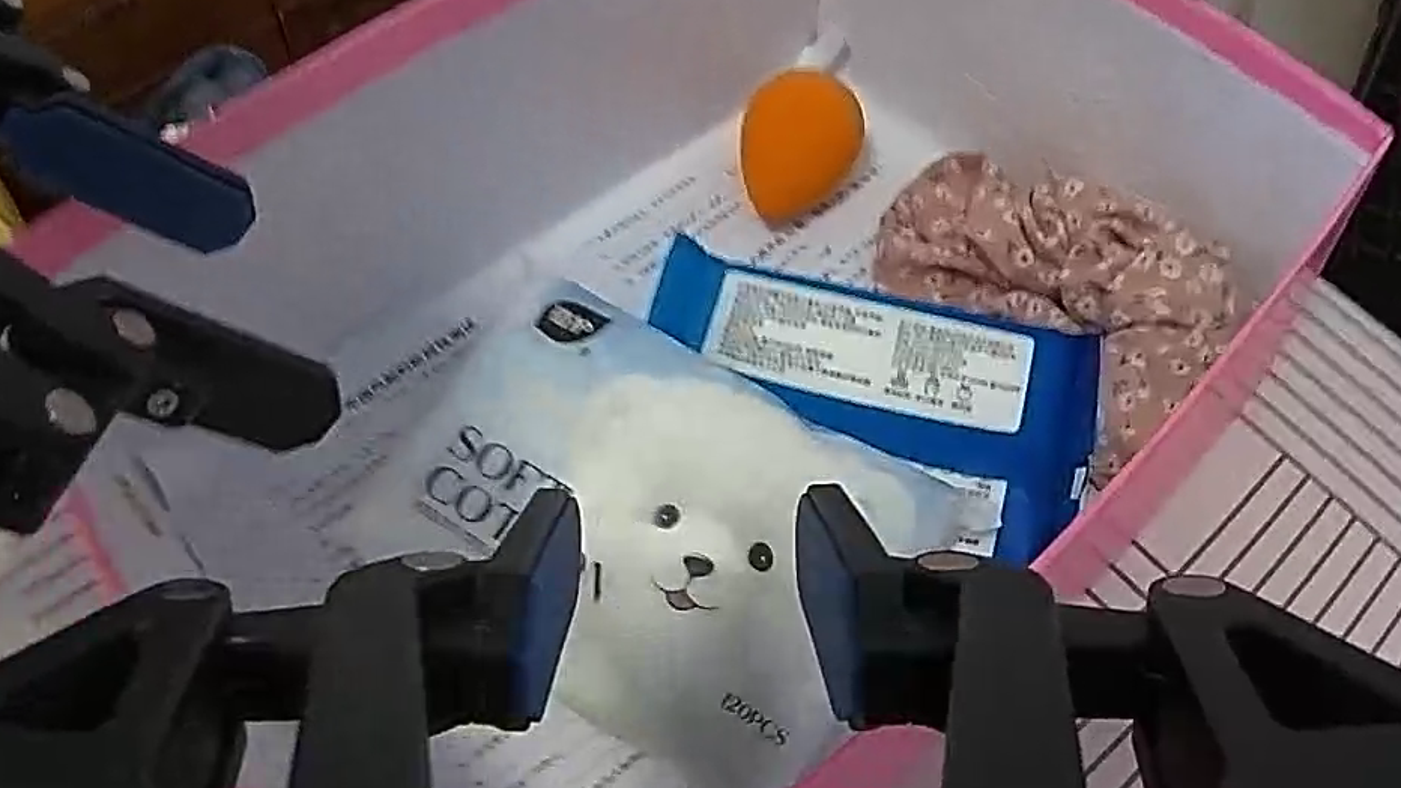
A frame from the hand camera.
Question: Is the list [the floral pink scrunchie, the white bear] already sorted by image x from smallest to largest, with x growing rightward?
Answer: no

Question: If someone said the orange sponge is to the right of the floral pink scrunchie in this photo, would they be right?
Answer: no

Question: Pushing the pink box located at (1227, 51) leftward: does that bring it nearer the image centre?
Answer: yes

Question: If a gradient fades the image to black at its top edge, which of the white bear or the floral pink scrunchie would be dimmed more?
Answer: the floral pink scrunchie

